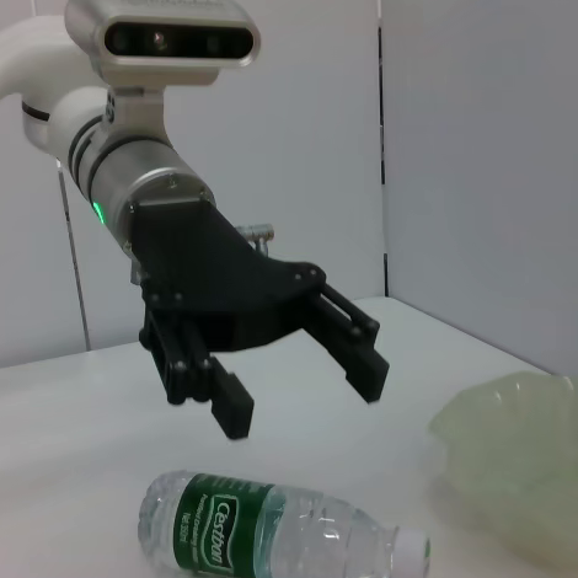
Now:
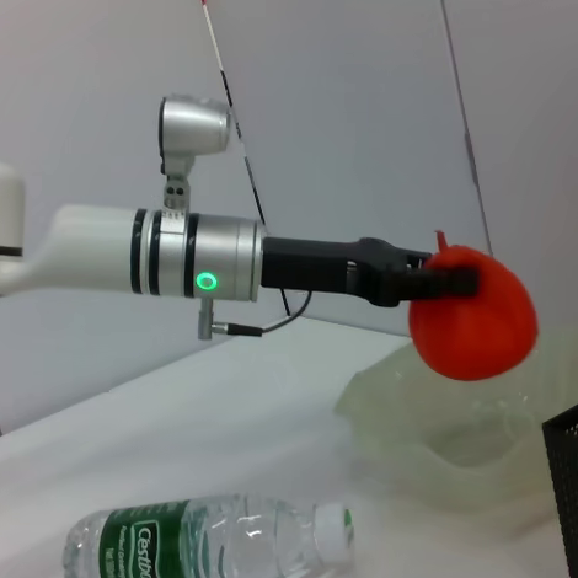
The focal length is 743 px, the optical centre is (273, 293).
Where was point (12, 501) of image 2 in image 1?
[93, 422]
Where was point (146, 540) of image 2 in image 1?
[224, 515]
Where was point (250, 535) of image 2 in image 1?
[326, 538]
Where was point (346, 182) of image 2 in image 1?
[487, 181]
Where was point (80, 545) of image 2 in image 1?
[159, 500]
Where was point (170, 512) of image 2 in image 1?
[252, 493]
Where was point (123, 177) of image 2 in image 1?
[258, 124]
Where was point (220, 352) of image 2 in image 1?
hidden
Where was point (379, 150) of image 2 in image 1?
[533, 158]
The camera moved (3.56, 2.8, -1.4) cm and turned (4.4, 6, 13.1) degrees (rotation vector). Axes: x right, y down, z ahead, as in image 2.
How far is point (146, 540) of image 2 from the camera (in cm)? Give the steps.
Same point in image 1: (224, 515)
Lens distortion: small
Corrected for the turn = (224, 515) rotated by (-4.4, -6, -13.1) degrees = (204, 595)
Disparity in x = 204 - 146 = 58 px
Pixels from centre = 204 - 273 = -69 px
Depth = (focal length * move right - pixels from centre * move ahead) / disparity = (743 * 3.56 - (-69) * (-1.4)) / 58 = (2645.08 - 96.6) / 58 = 2548.48 / 58 = 43.9 cm
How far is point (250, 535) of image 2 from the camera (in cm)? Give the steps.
Same point in image 1: (326, 538)
Lens distortion: small
Corrected for the turn = (326, 538) rotated by (-4.4, -6, -13.1) degrees = (311, 591)
Disparity in x = 311 - 250 = 61 px
Pixels from centre = 311 - 273 = 38 px
Depth = (focal length * move right - pixels from centre * move ahead) / disparity = (743 * 3.56 - 38 * (-1.4)) / 61 = (2645.08 - (-53.2)) / 61 = 2698.28 / 61 = 44.2 cm
